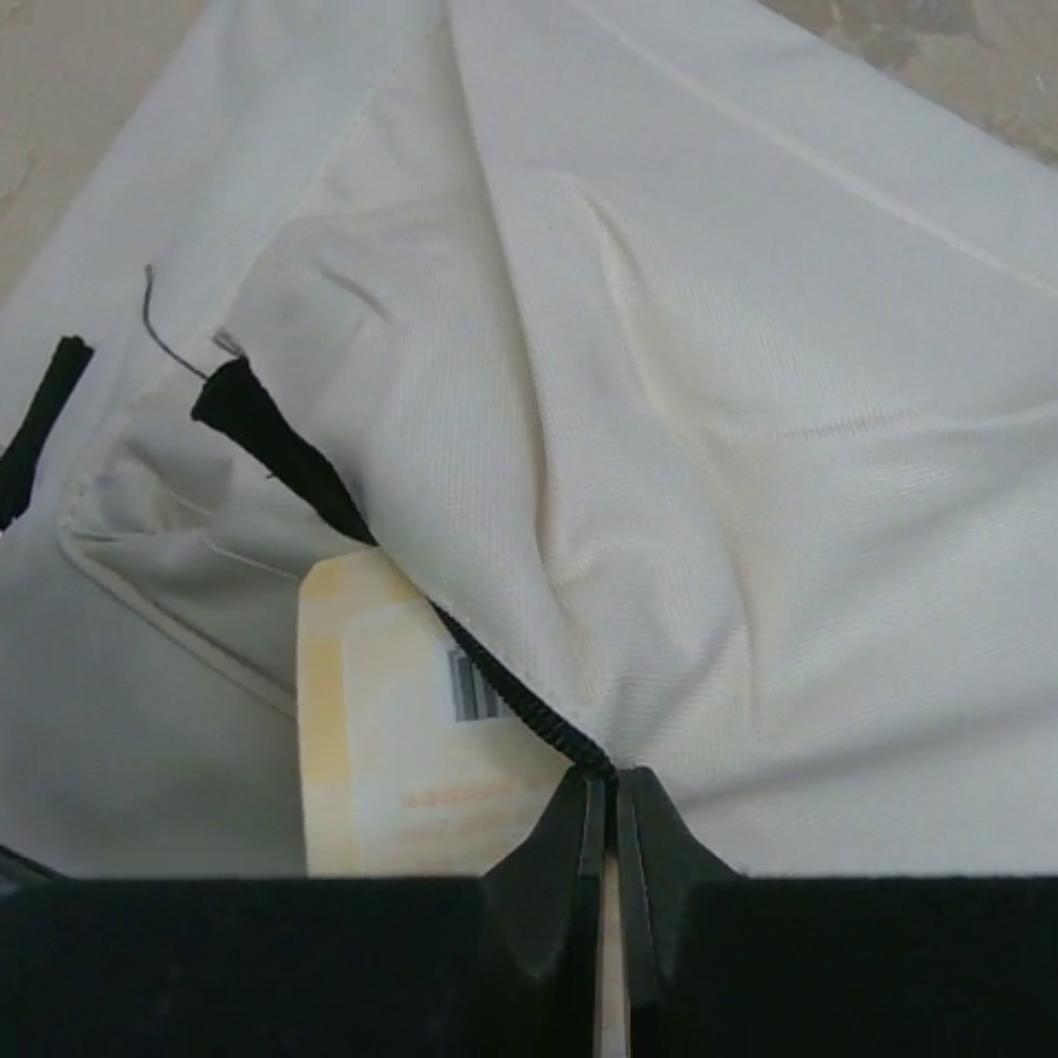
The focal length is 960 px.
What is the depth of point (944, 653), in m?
0.206
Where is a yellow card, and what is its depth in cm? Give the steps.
Location: (433, 772)
Edges: (298, 713), (509, 710)
Apparent size = √((509 − 298)² + (713 − 710)²) = 211 px
Real size ≈ 3.3 cm
Distance = focal length × real size / apparent size = 960 × 3.3 / 211 = 15.0 cm
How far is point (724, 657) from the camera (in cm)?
18.7
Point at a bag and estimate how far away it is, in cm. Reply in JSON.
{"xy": [904, 501], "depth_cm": 21.1}
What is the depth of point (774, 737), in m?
0.191
